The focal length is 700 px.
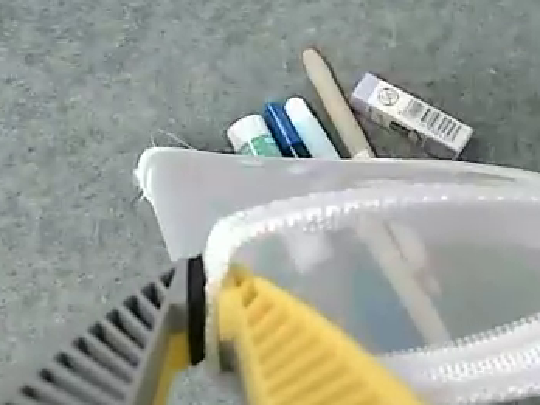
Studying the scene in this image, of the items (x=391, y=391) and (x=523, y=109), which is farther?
(x=523, y=109)

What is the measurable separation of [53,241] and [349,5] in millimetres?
199

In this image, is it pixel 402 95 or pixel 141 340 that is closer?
pixel 141 340

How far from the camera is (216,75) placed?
36.5cm

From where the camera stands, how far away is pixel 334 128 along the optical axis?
35.8 cm

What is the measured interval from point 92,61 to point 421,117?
172 millimetres

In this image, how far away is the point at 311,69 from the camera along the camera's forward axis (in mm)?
363

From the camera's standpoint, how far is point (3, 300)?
0.33 m

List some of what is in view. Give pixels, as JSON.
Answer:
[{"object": "pouch", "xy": [455, 284]}]

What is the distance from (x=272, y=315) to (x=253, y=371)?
1.4 cm

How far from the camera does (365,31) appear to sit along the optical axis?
375mm

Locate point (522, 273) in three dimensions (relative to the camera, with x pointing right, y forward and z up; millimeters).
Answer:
(56, 161, -16)

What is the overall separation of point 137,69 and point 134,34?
0.02 m

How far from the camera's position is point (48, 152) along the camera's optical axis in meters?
0.35

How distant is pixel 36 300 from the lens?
328 mm

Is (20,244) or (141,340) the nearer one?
(141,340)

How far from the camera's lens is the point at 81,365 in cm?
9.9

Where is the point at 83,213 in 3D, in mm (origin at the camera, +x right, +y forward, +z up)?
(-91, 342, -5)
